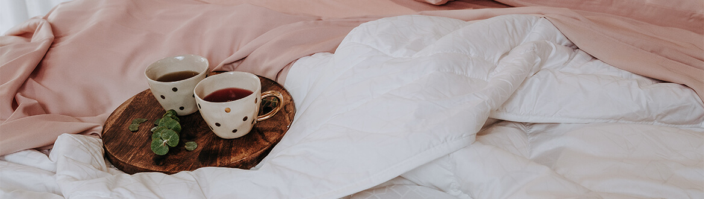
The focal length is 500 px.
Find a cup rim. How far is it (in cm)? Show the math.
Position in the image: (224, 75)
Opposite edges: (193, 91), (260, 81)
Apparent size = sqrt((260 - 193)^2 + (91 - 81)^2) = 68 px
Physical size ≈ 9.0 cm
Depth = focal length * physical size / apparent size = 500 * 9.0 / 68 = 66.2 cm
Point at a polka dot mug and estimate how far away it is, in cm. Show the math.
Position in the image: (232, 102)
Opposite edges: (196, 102), (281, 105)
Apparent size = sqrt((281 - 196)^2 + (105 - 102)^2) = 85 px
Physical size ≈ 11.5 cm
Depth = focal length * physical size / apparent size = 500 * 11.5 / 85 = 67.6 cm
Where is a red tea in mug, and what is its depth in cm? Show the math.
Position in the image: (227, 95)
Opposite edges: (202, 97), (251, 91)
Apparent size = sqrt((251 - 202)^2 + (97 - 91)^2) = 49 px
Physical size ≈ 6.9 cm
Depth = focal length * physical size / apparent size = 500 * 6.9 / 49 = 70.4 cm
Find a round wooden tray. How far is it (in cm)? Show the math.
Position in the image: (192, 131)
Opposite edges: (103, 142), (285, 132)
Apparent size = sqrt((285 - 103)^2 + (142 - 132)^2) = 182 px
Physical size ≈ 24.9 cm
Depth = focal length * physical size / apparent size = 500 * 24.9 / 182 = 68.4 cm
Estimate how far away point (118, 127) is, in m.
0.728
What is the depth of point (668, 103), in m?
0.644
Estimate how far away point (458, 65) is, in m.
0.653
